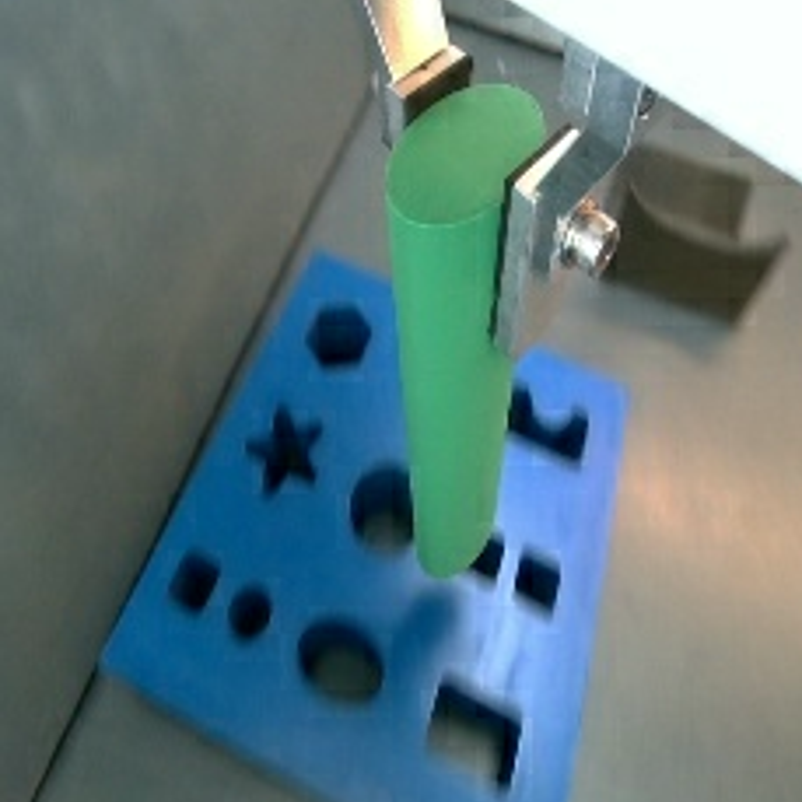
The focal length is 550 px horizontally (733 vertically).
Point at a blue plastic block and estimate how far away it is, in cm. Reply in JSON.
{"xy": [267, 579], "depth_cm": 28.9}
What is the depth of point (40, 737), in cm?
28.2
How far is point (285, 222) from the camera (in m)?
0.45
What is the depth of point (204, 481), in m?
0.31
